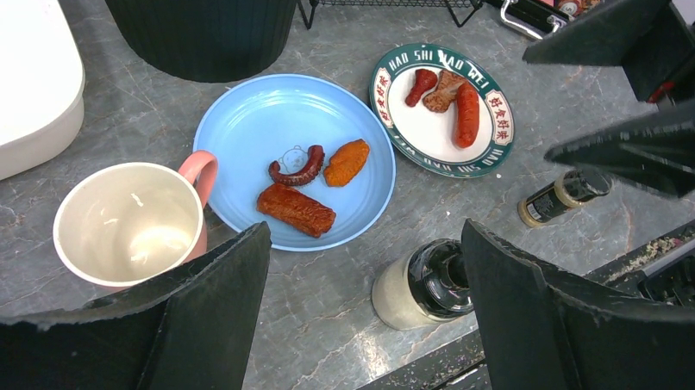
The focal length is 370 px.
Question: Is the pink-handled mug positioned nearer to the camera than the green-rimmed plate near (417, 126), or farther away from it? Answer with closer or farther.
Answer: closer

Question: Versus the green-rimmed plate near (417, 126), is the small spice jar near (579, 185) further right or further left in the image?
Answer: right

Question: State whether the green-rimmed plate near (417, 126) lies to the right or left of the pink-handled mug as seen in the image.
Answer: right

Question: The green-rimmed plate near (417, 126) stays where it is. Does the pink-handled mug need to move up or down in the image to get there?
Answer: up

Question: From what you can see on screen, is the small spice jar up or down from the green-rimmed plate near (417, 126)?
Answer: down

